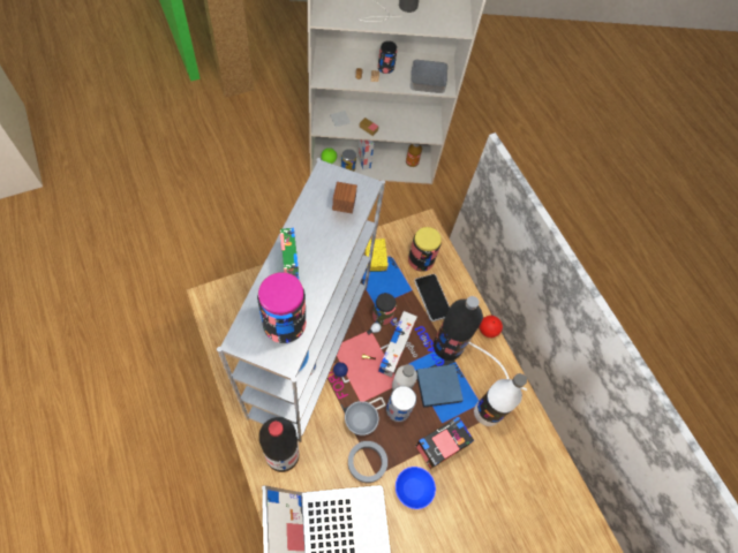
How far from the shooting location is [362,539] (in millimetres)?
1505

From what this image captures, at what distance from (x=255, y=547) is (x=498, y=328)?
45.67 inches

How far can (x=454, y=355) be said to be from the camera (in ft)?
5.612

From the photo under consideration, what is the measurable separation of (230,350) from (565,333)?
1002 mm

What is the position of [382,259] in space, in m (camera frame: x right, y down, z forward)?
(0.039, -0.050, 1.839)

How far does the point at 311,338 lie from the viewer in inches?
46.09

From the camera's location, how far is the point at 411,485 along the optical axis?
158.2 cm

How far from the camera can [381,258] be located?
184.0 cm

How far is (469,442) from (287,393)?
55.1cm

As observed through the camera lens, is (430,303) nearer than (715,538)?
No

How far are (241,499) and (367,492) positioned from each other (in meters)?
0.801

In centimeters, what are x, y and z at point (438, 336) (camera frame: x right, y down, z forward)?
(19.2, 16.8, 168.7)

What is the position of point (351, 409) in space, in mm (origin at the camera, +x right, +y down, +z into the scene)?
(-49, 361, 1642)

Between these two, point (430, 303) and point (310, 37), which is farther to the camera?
point (310, 37)

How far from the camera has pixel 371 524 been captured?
4.997ft

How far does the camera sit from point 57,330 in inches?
94.33

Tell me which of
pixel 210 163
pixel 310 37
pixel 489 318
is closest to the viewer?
pixel 489 318

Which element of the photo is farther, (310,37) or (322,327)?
(310,37)

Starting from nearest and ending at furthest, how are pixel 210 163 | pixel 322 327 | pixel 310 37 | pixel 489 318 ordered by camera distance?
pixel 322 327, pixel 489 318, pixel 310 37, pixel 210 163

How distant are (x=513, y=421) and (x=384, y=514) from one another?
438 mm

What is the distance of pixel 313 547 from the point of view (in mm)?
1486

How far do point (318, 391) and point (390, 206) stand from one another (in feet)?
4.319

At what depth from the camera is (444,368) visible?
171.2 cm
